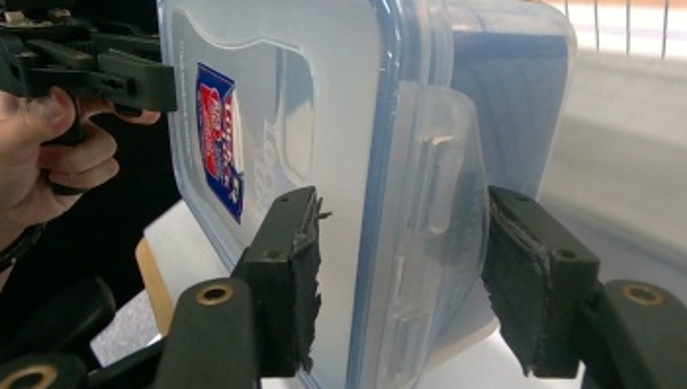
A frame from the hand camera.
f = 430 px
[INFO] the spot at x=71, y=90 depth (from camera): 23.1 cm
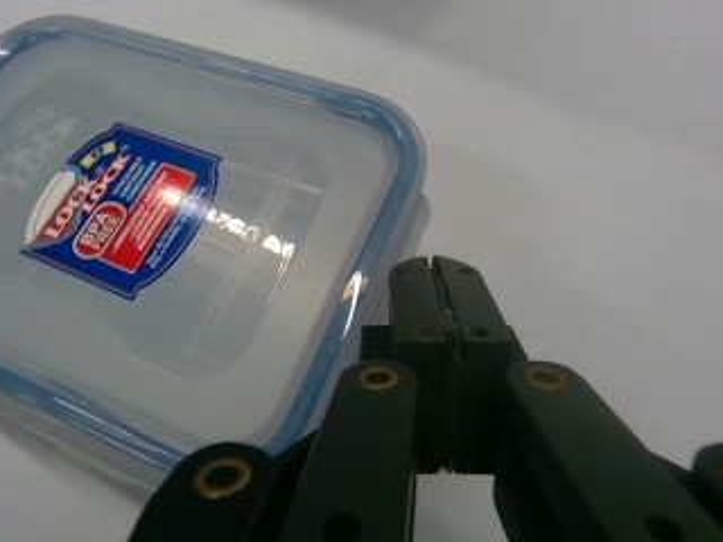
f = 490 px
[INFO] the spot at x=608, y=206 depth (from camera): 15.5 cm
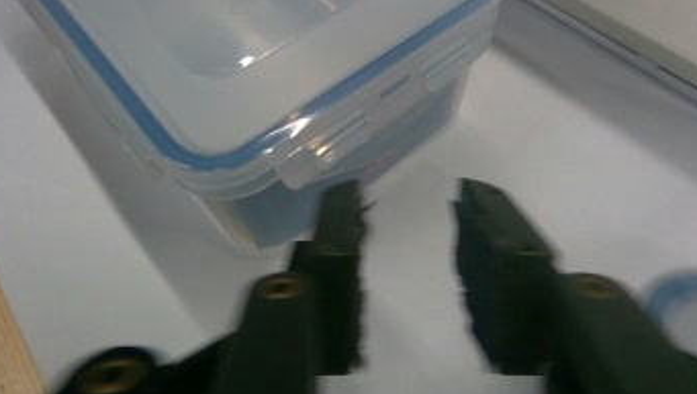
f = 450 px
[INFO] the spot at x=48, y=297 depth (from camera): 16.8 cm
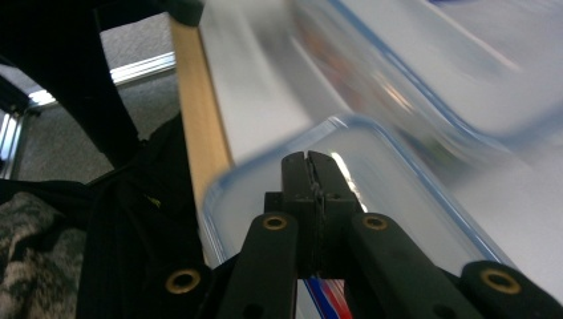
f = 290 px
[INFO] the spot at x=63, y=156 depth (from camera): 109.7 cm
